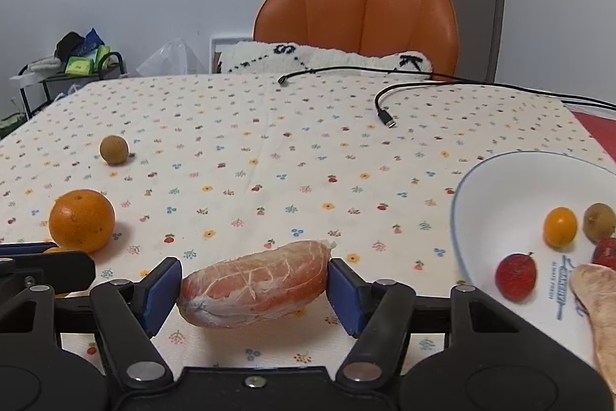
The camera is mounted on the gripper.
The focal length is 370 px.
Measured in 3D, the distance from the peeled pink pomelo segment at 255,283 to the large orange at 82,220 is 129 mm.
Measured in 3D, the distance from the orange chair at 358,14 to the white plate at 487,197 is 709 mm.
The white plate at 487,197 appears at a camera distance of 194 mm.
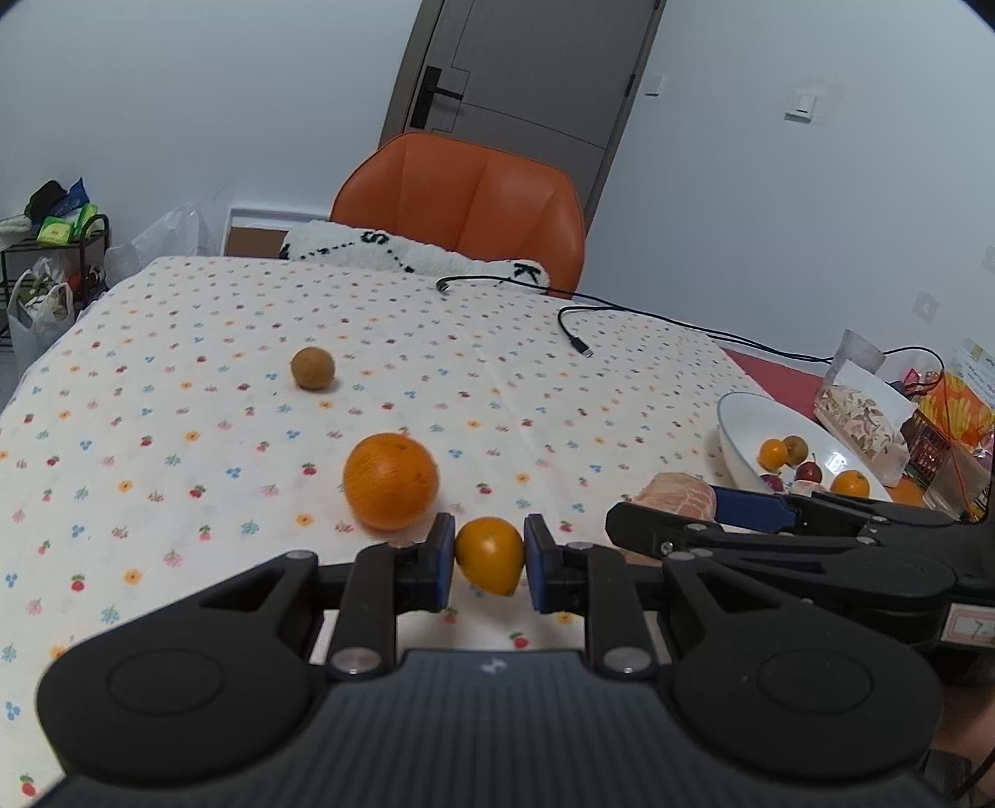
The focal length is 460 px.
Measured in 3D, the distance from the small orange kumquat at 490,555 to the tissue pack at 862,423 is 547 mm.
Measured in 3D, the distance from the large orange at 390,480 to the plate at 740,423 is 299 mm.
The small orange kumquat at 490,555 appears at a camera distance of 131 mm.
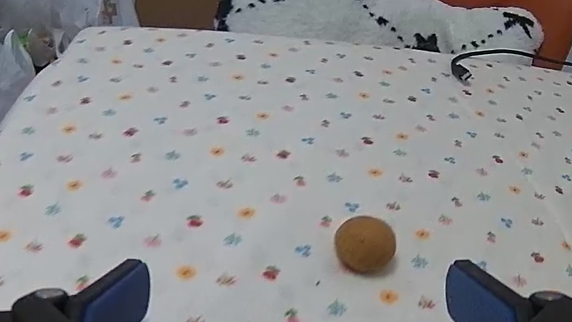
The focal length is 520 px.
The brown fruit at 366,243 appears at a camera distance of 221 mm.
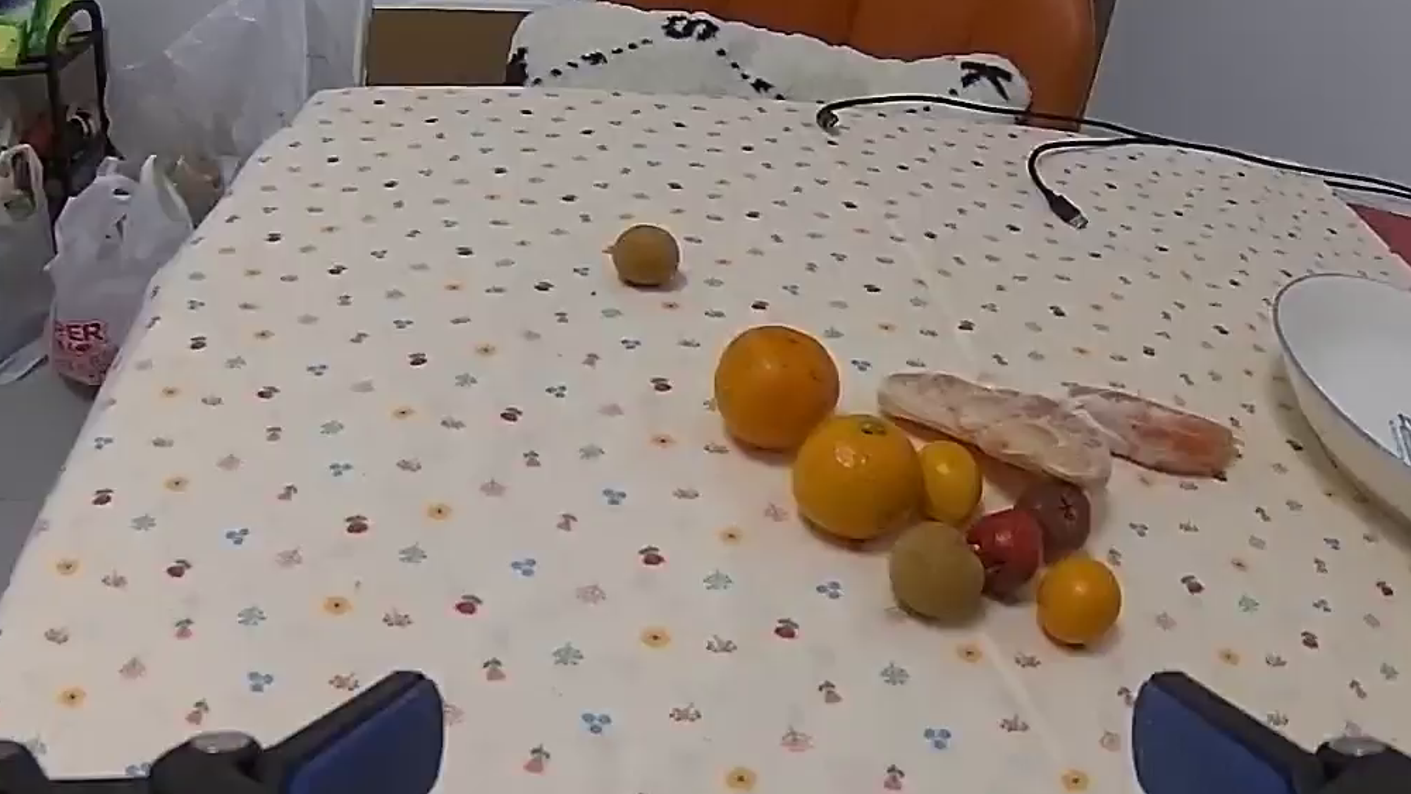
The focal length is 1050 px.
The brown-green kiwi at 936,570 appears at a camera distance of 296 mm.
